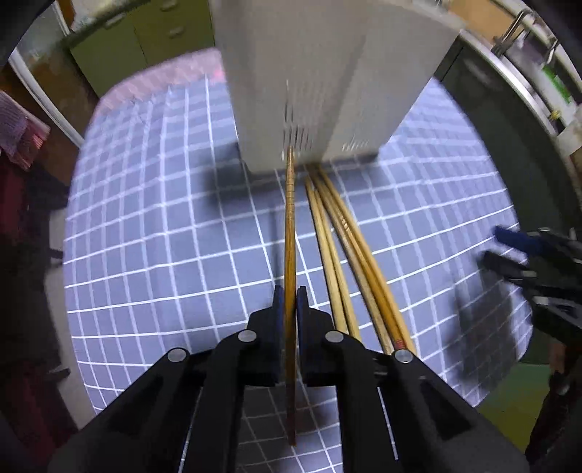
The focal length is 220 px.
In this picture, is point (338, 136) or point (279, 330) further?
point (338, 136)

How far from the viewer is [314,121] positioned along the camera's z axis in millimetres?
138

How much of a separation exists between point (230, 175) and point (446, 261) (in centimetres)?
22.4

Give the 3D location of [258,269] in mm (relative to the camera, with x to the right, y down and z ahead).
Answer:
(-24, 23, 172)

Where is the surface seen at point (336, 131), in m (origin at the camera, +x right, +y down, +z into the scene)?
(0.036, -0.082, 0.155)

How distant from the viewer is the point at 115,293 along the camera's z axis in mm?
156

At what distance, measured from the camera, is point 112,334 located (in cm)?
14.5

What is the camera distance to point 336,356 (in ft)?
0.246

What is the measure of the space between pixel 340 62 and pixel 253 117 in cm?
6.1

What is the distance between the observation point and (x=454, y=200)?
0.202 m

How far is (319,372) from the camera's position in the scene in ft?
0.222

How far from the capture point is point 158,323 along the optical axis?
15.4 centimetres

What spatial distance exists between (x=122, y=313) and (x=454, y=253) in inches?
12.87

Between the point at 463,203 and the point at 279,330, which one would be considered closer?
the point at 279,330

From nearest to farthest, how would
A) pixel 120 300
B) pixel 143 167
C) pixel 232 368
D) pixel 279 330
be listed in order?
1. pixel 232 368
2. pixel 279 330
3. pixel 120 300
4. pixel 143 167

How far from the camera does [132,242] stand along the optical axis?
0.557 ft

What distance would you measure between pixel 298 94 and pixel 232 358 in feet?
0.439

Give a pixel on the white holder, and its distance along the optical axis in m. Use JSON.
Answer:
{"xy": [312, 84], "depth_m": 0.103}
